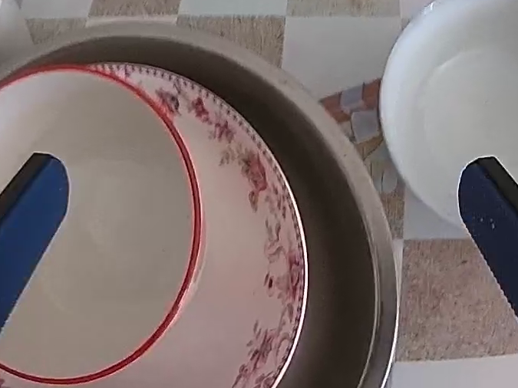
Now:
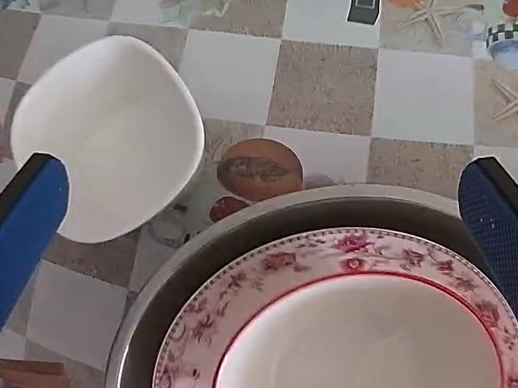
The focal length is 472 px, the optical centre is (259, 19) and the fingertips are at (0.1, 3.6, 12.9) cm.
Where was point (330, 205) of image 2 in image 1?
[84, 46]
